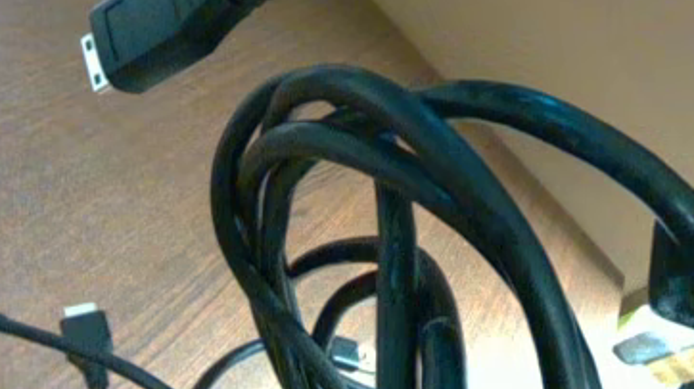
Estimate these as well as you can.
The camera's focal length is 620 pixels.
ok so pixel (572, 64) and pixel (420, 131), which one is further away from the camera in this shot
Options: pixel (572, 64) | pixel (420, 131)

pixel (572, 64)

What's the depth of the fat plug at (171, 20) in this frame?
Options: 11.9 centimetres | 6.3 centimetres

11.9 centimetres

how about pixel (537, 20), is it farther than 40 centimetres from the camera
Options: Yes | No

Yes

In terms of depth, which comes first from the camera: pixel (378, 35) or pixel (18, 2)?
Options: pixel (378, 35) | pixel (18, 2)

pixel (18, 2)

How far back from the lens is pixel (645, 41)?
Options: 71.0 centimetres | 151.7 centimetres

71.0 centimetres

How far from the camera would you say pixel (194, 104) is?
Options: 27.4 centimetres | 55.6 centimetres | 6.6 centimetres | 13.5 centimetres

55.6 centimetres

